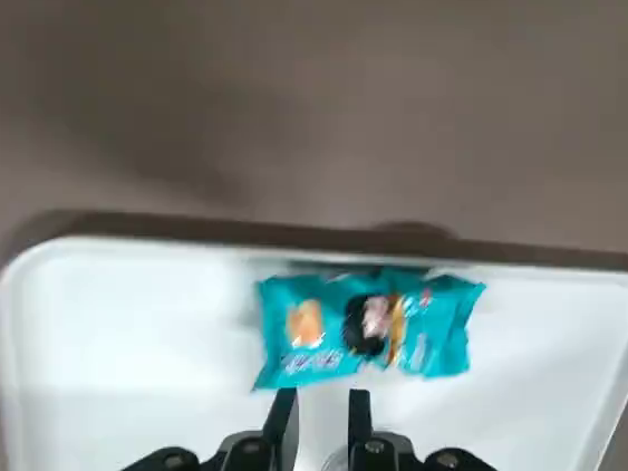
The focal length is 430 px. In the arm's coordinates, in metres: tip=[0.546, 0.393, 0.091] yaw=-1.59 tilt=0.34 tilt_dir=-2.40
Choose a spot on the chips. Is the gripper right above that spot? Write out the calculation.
Chips: pixel (364, 329)
Spot straight below the gripper: (306, 338)
Error right in the image ≈ 0.028 m
Error up in the image ≈ 0.001 m
Image right, in the arm's axes = (cos(yaw), sin(yaw)) = (cos(-1.59), sin(-1.59)) = (-0.019, -1.000)
Image up, in the arm's axes = (-sin(yaw), cos(yaw)) = (1.000, -0.019)
Move = error right × image right + error up × image up = 0.028 × (-0.019, -1.000) + 0.001 × (1.000, -0.019) = (0.000, -0.028) m
New position = tip + move = (0.546, 0.393) + (0.000, -0.028) = (0.546, 0.365) m
Length of the move = √(0.000² + (-0.028)²) = 0.028 m
Lined up (within 0.02 m)? 0.028 ≥ 0.02, so no
